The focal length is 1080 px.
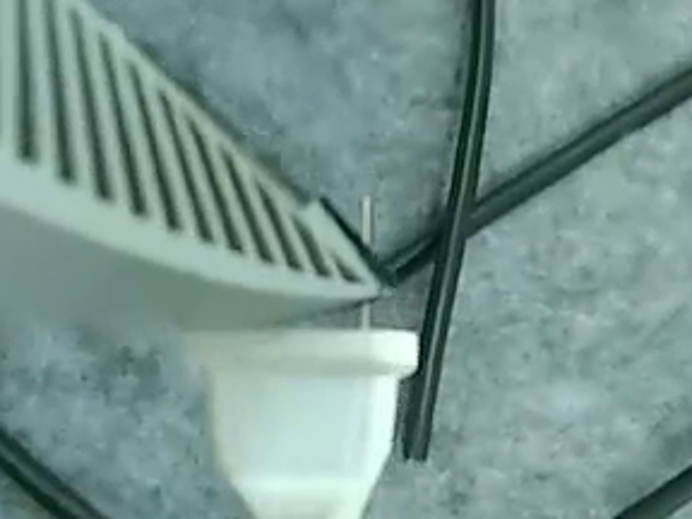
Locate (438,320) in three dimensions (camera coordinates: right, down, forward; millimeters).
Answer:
(16, 10, 183)

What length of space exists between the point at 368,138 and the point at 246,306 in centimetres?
9.8

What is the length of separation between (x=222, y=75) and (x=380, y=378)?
0.092 metres

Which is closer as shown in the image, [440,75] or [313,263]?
[313,263]

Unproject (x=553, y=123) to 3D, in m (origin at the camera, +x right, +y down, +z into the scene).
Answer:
(0.037, -0.024, 0.197)

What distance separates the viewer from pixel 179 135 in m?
0.093

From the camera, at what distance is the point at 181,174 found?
0.091 m

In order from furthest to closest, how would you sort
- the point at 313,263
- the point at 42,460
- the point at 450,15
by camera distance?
1. the point at 450,15
2. the point at 42,460
3. the point at 313,263

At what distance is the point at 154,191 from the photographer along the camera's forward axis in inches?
3.43

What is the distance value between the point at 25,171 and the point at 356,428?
5.3 cm

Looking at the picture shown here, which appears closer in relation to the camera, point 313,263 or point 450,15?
point 313,263

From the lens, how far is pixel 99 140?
0.275ft

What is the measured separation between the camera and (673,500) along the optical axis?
0.181 m

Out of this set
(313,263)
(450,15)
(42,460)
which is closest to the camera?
(313,263)

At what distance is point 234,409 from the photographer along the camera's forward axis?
0.118m

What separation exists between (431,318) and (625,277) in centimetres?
3.8

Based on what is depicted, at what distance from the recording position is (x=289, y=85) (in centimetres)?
19.4

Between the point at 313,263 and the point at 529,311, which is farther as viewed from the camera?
the point at 529,311

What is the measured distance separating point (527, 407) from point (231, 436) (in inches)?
3.21

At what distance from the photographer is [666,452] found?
187 mm

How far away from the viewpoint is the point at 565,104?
0.650 ft

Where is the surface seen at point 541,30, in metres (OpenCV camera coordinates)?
(0.036, -0.041, 0.200)
